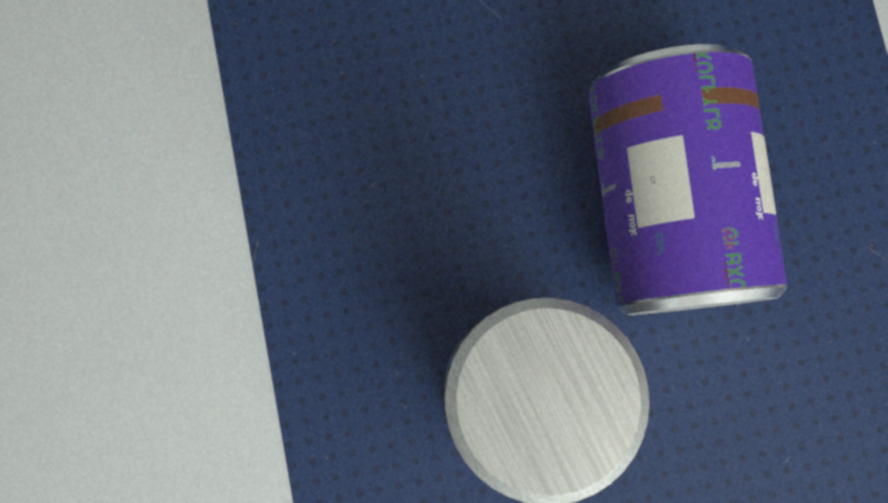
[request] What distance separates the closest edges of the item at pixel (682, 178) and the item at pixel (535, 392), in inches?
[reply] 0.7
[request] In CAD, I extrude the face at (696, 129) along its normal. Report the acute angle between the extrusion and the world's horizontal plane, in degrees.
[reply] 87
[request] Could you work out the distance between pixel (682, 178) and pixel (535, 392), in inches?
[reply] 4.5
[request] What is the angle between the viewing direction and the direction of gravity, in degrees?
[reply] 7
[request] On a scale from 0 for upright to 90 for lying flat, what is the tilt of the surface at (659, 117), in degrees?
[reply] 64
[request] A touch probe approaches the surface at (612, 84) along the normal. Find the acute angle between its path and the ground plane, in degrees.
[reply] 32
